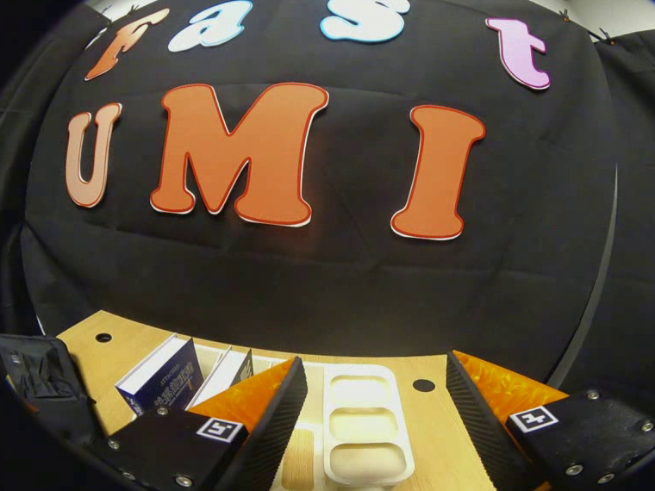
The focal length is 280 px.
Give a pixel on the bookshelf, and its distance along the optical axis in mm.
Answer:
(363, 429), 272 mm

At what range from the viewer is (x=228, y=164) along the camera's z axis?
1.668 ft

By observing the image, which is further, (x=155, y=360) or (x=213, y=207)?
(x=213, y=207)

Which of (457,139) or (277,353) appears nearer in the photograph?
(457,139)

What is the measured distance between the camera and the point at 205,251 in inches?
23.06

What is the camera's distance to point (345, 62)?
1.461 feet

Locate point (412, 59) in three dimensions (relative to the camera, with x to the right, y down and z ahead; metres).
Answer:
(0.159, -0.436, 0.436)

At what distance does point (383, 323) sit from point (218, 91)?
27.32 inches

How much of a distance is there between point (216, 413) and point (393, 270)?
1.725ft

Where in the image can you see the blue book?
(160, 373)

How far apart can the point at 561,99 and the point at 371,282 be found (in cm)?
73.6

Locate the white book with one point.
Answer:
(225, 373)

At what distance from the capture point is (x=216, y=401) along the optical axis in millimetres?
93

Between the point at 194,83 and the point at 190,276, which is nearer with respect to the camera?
the point at 194,83

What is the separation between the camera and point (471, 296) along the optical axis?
59.2 cm

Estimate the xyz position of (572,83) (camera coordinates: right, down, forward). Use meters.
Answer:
(0.653, -0.517, 0.405)

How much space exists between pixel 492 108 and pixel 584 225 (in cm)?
44.3

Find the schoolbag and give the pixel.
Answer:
(40, 377)

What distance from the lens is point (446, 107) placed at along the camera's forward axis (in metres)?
0.46

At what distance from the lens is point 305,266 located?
1.913 feet

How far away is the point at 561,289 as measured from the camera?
22.07 inches
